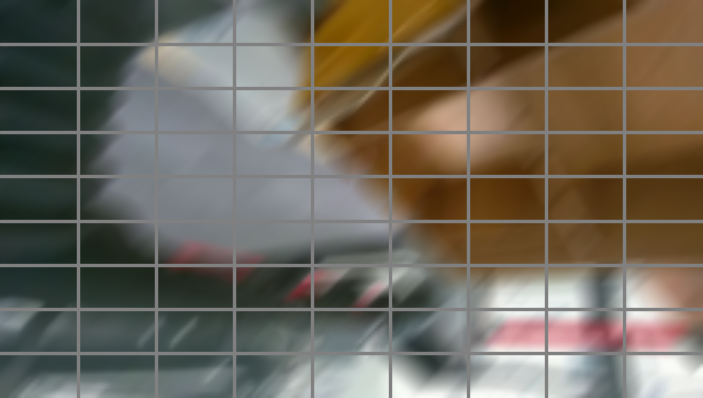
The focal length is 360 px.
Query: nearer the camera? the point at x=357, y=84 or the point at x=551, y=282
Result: the point at x=357, y=84
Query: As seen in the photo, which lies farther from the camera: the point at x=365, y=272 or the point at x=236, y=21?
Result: the point at x=365, y=272
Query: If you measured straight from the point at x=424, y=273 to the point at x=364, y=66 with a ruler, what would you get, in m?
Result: 1.24 m
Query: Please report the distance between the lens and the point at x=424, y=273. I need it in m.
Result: 1.34 m
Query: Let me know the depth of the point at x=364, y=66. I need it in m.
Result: 0.17 m
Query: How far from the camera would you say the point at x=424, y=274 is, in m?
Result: 1.34 m
